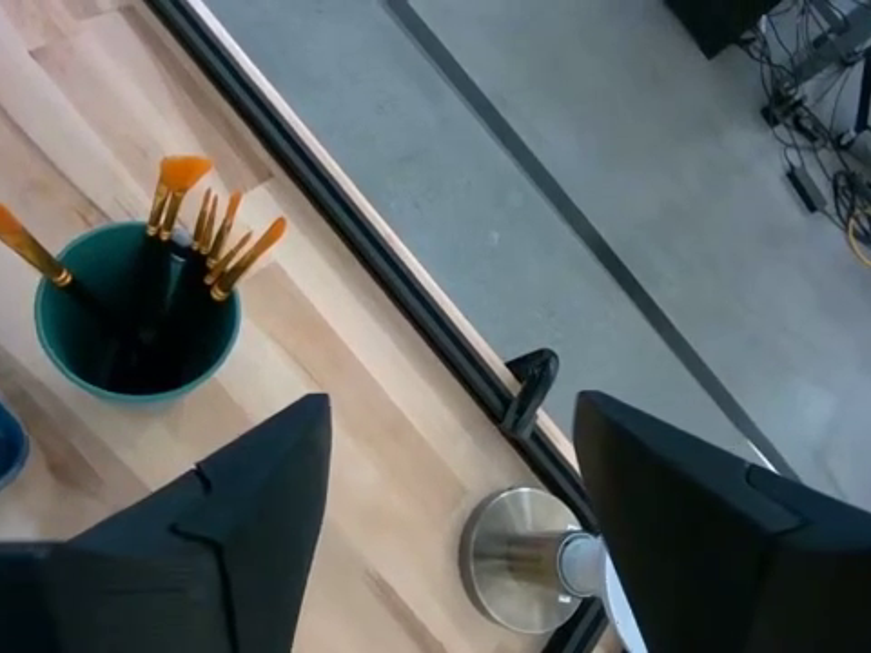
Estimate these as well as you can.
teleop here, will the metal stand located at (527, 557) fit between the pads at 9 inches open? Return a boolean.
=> True
